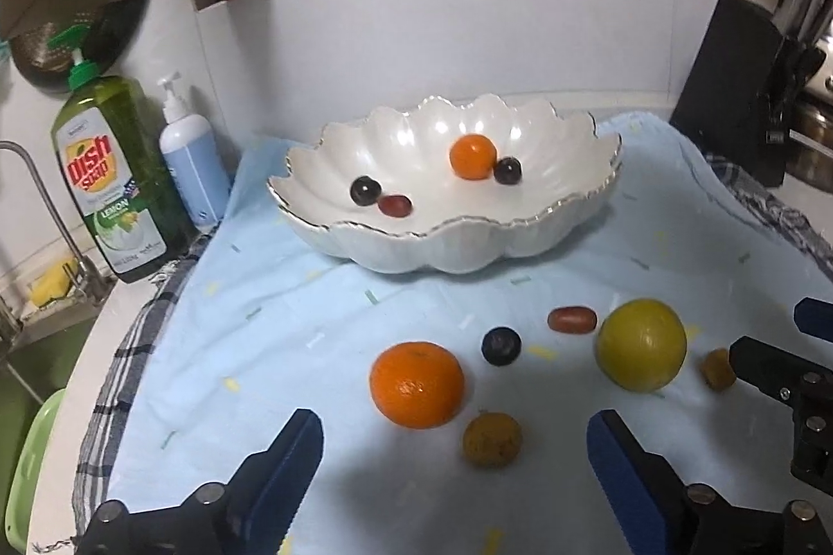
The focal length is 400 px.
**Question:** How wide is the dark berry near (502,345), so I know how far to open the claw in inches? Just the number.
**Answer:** 0.8

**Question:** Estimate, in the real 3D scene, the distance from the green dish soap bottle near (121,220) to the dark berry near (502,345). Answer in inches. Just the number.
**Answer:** 15.3

